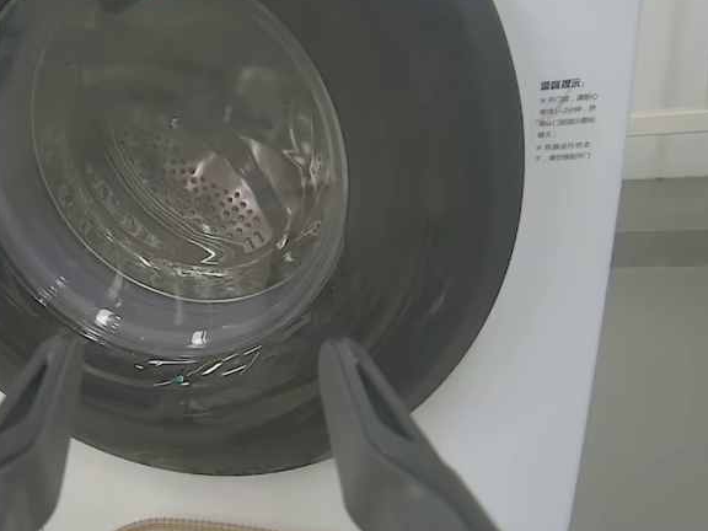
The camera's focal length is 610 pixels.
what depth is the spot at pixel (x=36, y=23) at I'd estimate 39.1 centimeters.
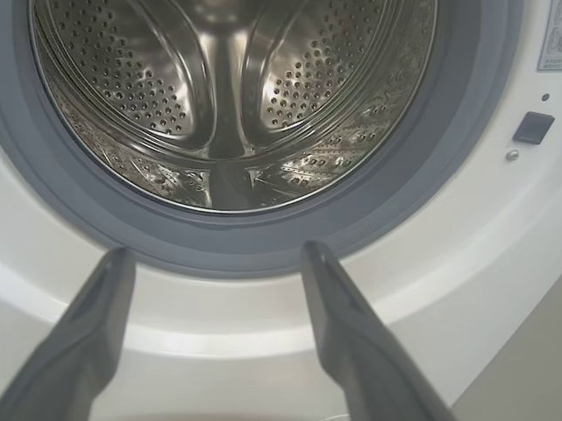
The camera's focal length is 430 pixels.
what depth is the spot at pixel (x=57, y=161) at I'd estimate 27.5 centimeters.
